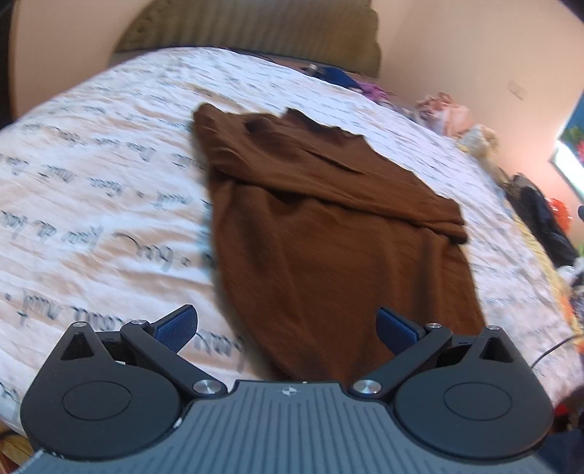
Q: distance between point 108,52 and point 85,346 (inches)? Roughly 42.3 inches in a straight line.
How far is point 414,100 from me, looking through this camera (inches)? Roughly 77.8 inches from the viewpoint.
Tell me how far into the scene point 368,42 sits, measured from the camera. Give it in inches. About 62.2 inches.
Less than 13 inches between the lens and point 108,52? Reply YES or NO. NO
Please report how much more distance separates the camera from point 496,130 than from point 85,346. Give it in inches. Close to 61.2 inches.
